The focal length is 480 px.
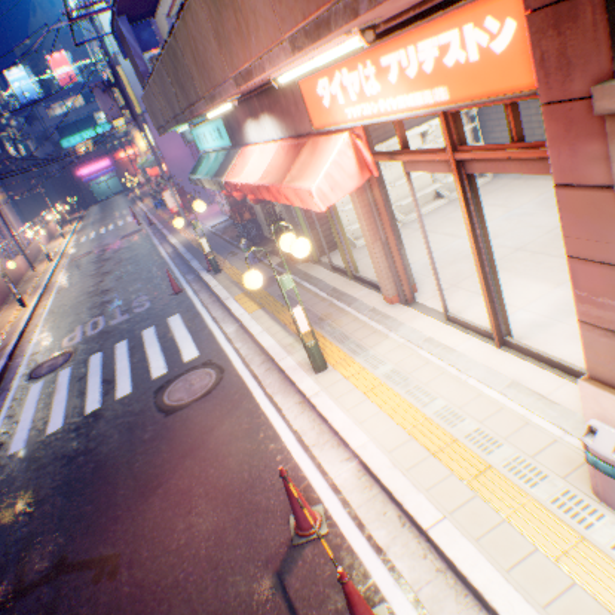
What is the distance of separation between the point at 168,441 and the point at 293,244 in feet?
12.4

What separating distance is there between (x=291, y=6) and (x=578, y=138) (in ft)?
7.76

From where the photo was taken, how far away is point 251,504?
5.82 m

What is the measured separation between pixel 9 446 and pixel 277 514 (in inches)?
266

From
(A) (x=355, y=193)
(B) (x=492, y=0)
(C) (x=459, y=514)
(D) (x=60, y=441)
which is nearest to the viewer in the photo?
(B) (x=492, y=0)

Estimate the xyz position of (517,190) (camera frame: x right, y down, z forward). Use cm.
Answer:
(492, -278, 1134)

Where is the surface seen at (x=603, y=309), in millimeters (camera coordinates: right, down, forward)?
(2225, 3, 3718)

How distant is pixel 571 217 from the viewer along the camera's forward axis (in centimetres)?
355

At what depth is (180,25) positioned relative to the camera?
668cm

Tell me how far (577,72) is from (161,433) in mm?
7300

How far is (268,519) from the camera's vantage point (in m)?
5.53

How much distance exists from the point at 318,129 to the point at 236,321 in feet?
17.5

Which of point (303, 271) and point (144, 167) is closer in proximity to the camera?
point (303, 271)

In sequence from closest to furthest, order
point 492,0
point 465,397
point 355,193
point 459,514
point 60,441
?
point 492,0 < point 459,514 < point 465,397 < point 355,193 < point 60,441

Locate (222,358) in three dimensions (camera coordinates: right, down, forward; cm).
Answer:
(-173, 100, 948)

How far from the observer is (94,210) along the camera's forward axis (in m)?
59.1

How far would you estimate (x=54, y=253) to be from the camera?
3256cm

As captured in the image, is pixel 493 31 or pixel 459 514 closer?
pixel 493 31

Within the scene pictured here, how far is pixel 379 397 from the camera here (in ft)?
21.0

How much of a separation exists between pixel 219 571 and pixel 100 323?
11151mm

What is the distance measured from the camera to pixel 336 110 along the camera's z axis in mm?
5973

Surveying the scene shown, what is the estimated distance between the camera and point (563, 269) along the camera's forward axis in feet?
25.0
